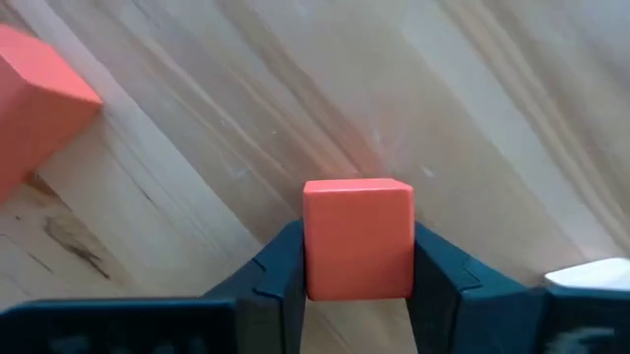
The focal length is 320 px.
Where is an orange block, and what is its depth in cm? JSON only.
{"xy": [357, 209], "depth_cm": 8.4}
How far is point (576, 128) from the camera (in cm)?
11.8
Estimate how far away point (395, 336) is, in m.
0.121
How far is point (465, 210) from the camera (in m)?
0.119
